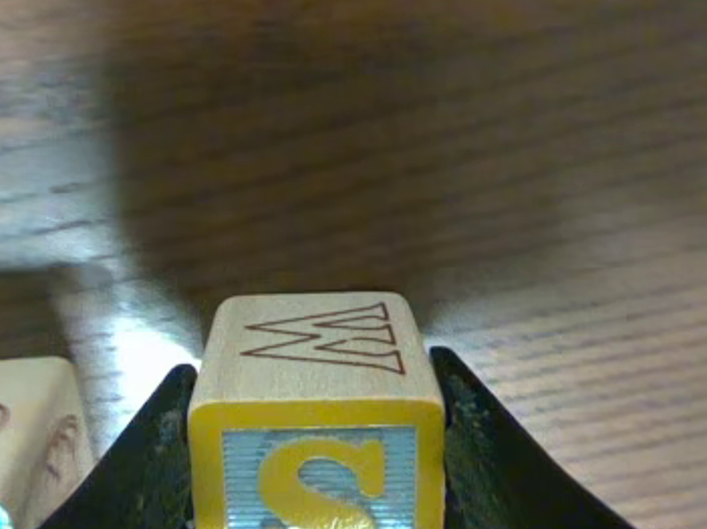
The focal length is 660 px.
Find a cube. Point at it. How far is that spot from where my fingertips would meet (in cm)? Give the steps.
Where the fingertips would meet: at (296, 415), depth: about 9.5 cm
Cube: at (315, 411), depth: about 7.6 cm
Forward = object depth - fingertip depth = 7.6 - 9.5 = -1.9 cm
Right of the fingertips: about 0.2 cm
Down from the fingertips: about -0.7 cm
Straight-line distance = sqrt(forward^2 + right^2 + down^2) = sqrt((-1.9)^2 + 0.2^2 + (-0.7)^2) = 2.0 cm
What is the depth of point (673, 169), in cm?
10.0
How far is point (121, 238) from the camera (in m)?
0.10
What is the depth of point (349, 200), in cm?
10.0
